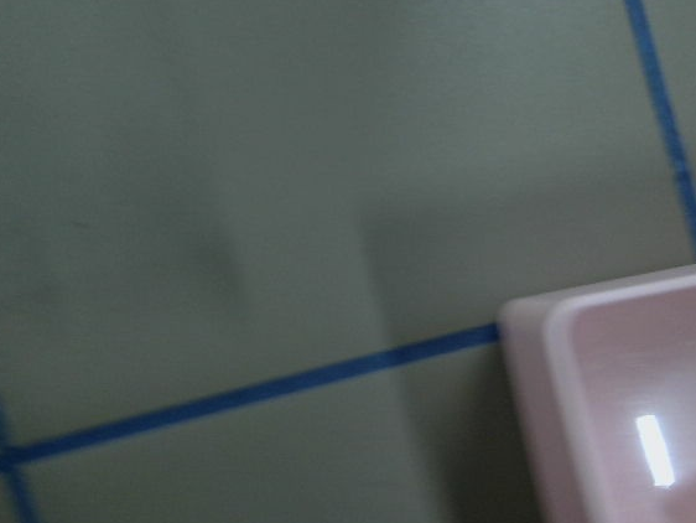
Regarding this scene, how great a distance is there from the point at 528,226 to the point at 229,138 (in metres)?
0.17

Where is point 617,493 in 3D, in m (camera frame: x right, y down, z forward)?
(0.148, 0.128, 0.312)

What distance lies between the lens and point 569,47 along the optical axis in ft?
1.03

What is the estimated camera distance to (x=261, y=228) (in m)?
0.31

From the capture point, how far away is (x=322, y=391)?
31.3 centimetres

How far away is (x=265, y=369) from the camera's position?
12.31 inches

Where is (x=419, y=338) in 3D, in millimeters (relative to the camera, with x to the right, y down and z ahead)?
(39, 42, 313)

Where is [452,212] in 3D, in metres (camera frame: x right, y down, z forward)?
(0.057, -0.027, 0.314)

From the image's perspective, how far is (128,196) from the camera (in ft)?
1.02

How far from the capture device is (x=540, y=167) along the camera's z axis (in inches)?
12.37

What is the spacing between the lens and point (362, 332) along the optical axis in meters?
0.31

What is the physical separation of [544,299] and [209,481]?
0.20 metres

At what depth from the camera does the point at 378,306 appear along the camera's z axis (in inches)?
12.32

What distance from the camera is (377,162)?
0.31 metres

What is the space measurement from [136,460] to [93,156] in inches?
6.55

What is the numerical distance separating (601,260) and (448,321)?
0.09 m

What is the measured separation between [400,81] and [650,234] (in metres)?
0.16

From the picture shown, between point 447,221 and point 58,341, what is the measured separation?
22.1cm
